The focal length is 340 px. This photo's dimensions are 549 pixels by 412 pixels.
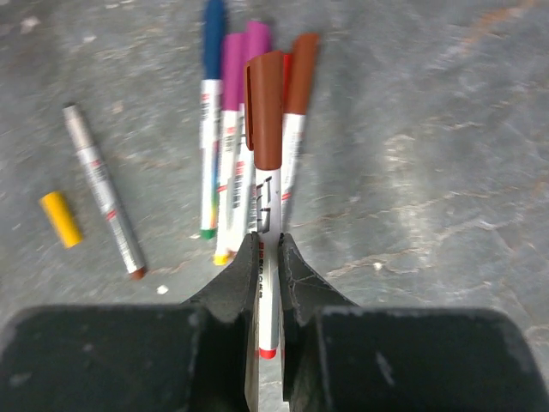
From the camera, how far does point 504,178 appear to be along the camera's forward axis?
7.00 inches

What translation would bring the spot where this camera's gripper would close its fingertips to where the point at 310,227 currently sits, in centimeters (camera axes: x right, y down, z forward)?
(2.5, -0.4, 6.2)

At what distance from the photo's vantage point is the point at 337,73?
184 mm

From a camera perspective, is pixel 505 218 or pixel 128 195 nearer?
pixel 505 218

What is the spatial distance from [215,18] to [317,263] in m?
0.155

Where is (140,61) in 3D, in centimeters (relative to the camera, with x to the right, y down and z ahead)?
(-8.4, -9.1, 20.9)

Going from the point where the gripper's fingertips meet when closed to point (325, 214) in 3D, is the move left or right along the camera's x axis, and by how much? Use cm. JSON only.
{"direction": "right", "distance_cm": 3.3}

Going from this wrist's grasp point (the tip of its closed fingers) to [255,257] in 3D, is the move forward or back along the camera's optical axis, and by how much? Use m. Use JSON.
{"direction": "back", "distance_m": 0.037}

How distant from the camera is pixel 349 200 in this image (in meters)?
0.201

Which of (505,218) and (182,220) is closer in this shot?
(505,218)

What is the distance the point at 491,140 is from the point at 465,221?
46 millimetres

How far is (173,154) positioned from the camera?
220 mm

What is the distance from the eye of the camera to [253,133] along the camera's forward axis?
0.127m

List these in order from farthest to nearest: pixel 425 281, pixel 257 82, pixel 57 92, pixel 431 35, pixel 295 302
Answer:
pixel 57 92, pixel 425 281, pixel 431 35, pixel 257 82, pixel 295 302

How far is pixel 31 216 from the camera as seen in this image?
0.865 feet

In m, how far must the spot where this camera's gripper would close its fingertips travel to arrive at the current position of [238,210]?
0.065

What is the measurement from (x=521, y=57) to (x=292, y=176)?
5.08 inches

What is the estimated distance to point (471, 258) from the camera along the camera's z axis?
19.3 centimetres

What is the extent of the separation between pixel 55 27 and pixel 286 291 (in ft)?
0.787

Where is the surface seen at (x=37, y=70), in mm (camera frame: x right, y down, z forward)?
(-163, -94, 228)

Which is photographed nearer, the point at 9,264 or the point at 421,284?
the point at 421,284

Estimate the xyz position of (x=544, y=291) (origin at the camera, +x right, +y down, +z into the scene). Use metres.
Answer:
(0.153, 0.048, 0.188)

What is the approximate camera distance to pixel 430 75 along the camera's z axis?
17.4 cm

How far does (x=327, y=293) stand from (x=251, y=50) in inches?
5.70

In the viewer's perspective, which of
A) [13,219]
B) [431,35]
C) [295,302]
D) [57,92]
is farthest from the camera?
[13,219]

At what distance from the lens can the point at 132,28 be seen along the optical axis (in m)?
0.205

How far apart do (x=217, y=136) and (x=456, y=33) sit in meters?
0.138
